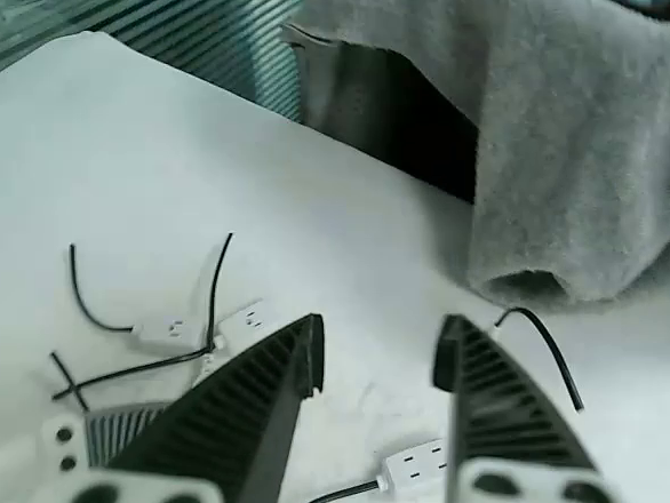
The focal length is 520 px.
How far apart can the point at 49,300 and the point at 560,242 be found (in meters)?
0.453

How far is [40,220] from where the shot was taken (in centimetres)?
56.2

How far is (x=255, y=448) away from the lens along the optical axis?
88mm

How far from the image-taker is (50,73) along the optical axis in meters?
0.739

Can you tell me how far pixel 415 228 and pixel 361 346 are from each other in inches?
5.95

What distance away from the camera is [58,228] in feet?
1.820

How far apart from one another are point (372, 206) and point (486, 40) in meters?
0.234

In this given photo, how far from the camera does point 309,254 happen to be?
533mm

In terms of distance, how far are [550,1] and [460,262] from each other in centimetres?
25.8

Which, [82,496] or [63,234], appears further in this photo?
[63,234]

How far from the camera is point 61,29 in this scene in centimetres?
75.2

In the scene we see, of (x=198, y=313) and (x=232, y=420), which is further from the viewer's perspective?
(x=198, y=313)

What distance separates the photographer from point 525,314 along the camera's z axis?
46.7cm

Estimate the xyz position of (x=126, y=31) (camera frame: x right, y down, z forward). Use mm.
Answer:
(-338, -357, 844)

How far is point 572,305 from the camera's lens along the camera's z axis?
48.3 cm

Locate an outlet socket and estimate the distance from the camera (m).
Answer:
(421,465), 0.397 m

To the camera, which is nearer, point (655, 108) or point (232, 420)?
point (232, 420)

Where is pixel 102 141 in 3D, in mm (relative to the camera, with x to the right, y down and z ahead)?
(-286, -136, 643)
